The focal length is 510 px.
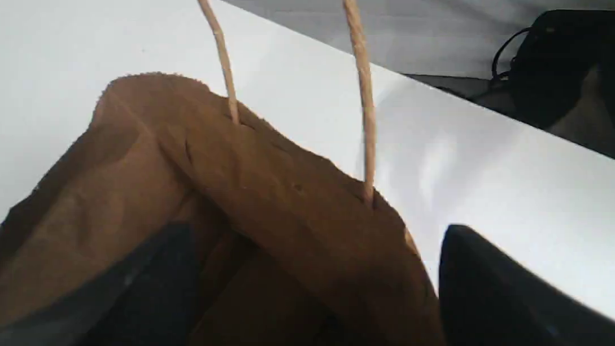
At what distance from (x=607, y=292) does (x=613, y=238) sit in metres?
0.041

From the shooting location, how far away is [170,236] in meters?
0.107

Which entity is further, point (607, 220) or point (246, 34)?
point (246, 34)

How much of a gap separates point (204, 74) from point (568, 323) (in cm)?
49.6

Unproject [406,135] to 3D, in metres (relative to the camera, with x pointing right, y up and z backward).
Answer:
(0.090, 0.034, -0.463)

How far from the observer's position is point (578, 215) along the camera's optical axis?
15.85 inches

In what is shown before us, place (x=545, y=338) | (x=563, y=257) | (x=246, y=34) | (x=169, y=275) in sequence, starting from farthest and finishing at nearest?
(x=246, y=34), (x=563, y=257), (x=169, y=275), (x=545, y=338)

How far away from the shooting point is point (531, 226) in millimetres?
406

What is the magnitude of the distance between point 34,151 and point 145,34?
0.556 feet

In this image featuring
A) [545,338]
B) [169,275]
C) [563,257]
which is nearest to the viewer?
[545,338]

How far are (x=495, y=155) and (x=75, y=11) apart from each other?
1.667 ft

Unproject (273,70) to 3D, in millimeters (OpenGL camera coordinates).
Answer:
(-35, 105, -520)

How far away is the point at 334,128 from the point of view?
1.568 ft

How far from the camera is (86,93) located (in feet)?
1.816

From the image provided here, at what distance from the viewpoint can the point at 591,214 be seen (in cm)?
40.1

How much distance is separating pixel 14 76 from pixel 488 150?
51.8 centimetres

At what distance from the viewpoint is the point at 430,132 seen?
45.9 centimetres

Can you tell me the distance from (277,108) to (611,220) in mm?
299

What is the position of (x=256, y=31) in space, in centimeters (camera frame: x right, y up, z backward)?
(-5.5, 15.3, -54.7)

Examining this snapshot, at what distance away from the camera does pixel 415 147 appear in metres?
0.457

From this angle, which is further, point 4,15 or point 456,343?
point 4,15

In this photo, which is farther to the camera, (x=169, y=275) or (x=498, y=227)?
(x=498, y=227)

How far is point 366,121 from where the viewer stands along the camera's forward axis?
1.559 feet
